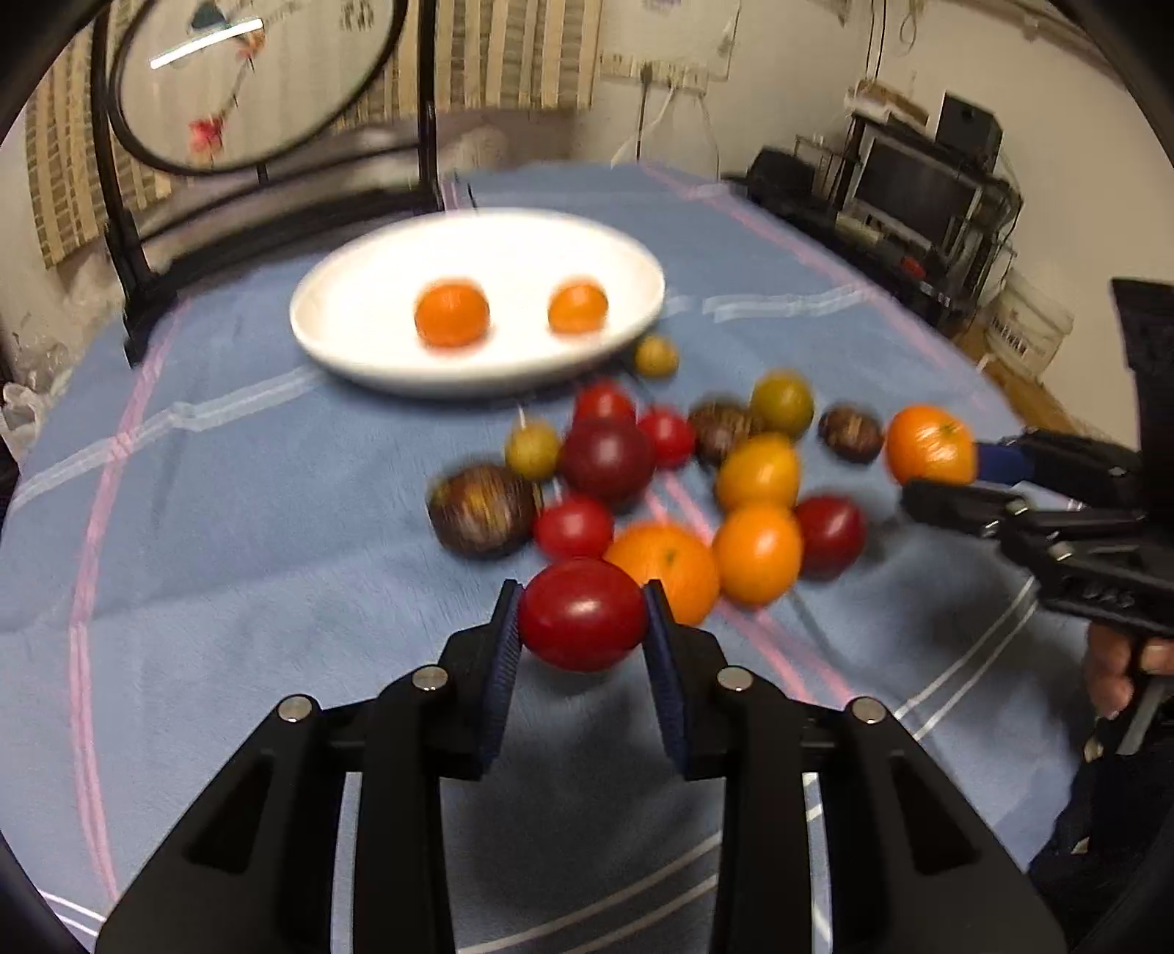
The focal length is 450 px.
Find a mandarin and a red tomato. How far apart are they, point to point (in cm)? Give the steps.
Mandarin: pixel (931, 444), depth ≈ 13.0 cm
Red tomato: pixel (582, 615), depth ≈ 10.0 cm
Offset in the image plane ≈ 13.7 cm
Depth offset = 13.0 - 10.0 = 3.0 cm
Total distance = sqrt(offset in the image plane^2 + depth offset^2) = sqrt(13.7^2 + 3.0^2) = 14.0 cm
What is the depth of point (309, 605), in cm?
15.6
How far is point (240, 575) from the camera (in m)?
0.157
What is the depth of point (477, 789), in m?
0.121
